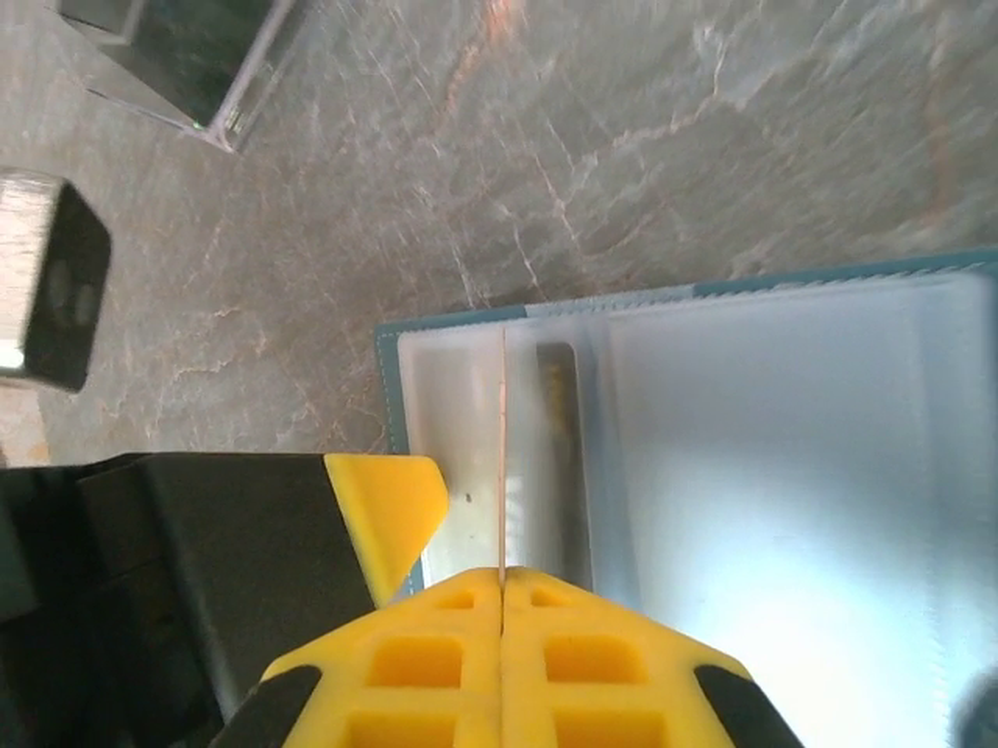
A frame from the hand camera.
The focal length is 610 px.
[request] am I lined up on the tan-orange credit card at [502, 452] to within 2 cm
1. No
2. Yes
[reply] 2
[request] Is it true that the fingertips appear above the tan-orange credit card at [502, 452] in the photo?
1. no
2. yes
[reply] 1
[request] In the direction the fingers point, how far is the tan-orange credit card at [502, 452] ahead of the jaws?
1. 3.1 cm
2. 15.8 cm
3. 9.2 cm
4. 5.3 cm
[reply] 4
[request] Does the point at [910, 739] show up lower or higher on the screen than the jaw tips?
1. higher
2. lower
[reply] 2
